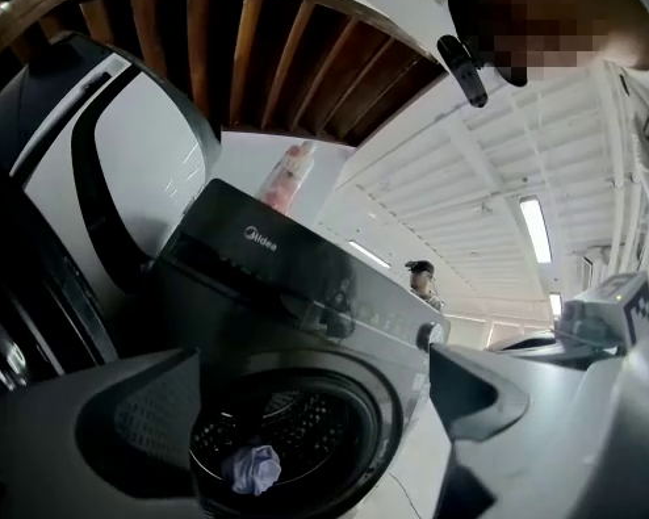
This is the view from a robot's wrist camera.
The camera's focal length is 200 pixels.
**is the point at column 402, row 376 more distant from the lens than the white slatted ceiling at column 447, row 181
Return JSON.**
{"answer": false}

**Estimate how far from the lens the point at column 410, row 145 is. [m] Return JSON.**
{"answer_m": 1.65}

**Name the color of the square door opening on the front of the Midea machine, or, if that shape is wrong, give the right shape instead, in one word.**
Round

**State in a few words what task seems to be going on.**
Loading or unloading a washing machine

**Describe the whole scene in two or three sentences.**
A tilted wide-angle view shows a dark front-loading Midea washing machine with a crumpled pale purplish cloth in its drum opening. Gray and black gripper parts frame the lower edges, and a bottle with pinkish contents stands on top of the machine. Behind it is a bright room with a white ribbed ceiling and lights, a person in a dark cap, and brown wooden beams at the top left.

